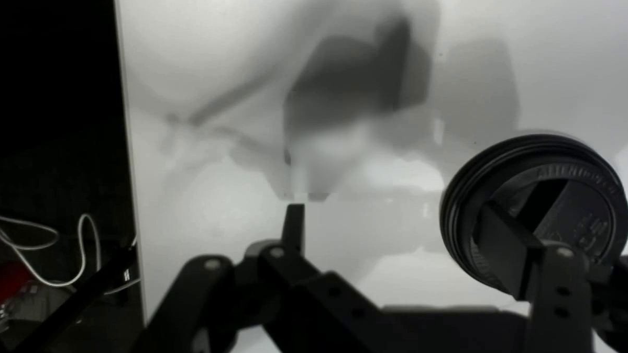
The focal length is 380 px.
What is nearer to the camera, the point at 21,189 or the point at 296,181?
the point at 296,181

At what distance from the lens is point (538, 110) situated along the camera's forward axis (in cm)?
16.2

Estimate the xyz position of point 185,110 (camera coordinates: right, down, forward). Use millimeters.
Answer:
(-56, -29, 169)

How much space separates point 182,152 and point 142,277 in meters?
0.075

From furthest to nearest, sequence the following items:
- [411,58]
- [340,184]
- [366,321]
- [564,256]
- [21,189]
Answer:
[21,189]
[340,184]
[411,58]
[564,256]
[366,321]

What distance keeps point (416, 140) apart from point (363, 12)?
0.058 metres

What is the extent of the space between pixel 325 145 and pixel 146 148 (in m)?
0.081

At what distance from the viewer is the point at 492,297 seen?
0.644ft

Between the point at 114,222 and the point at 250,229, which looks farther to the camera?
the point at 114,222

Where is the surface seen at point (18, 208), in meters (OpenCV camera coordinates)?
(-0.776, 0.085, 1.023)

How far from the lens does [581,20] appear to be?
0.149 metres

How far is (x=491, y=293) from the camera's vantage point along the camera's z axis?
0.642ft

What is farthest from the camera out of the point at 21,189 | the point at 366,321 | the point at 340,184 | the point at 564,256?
the point at 21,189

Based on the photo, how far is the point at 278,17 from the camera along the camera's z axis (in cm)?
15.4

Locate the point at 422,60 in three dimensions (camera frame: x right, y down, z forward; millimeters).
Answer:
(44, -47, 157)

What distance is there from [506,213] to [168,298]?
123 mm

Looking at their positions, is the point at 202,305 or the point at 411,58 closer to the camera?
the point at 202,305

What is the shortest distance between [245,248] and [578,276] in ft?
0.456

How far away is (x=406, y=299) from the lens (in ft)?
0.653

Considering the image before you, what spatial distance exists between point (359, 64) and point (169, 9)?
79mm

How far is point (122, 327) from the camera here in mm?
1125

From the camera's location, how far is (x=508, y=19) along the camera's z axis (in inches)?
5.92

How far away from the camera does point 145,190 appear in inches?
7.23
